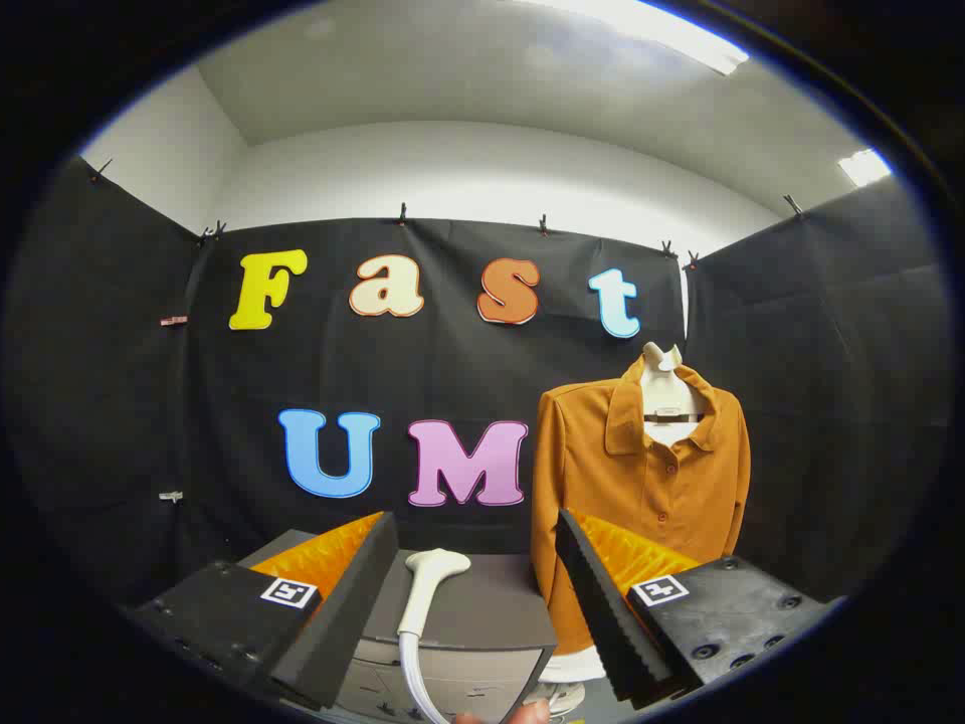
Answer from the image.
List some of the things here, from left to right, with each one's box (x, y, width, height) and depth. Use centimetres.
1. yellow letter F: [229, 249, 79, 81], 88.8 cm
2. blue letter U: [278, 409, 103, 89], 88.9 cm
3. white ultrasound probe: [397, 548, 73, 176], 47.4 cm
4. pink letter M: [408, 420, 120, 87], 98.2 cm
5. orange shirt: [531, 356, 219, 300], 46.6 cm

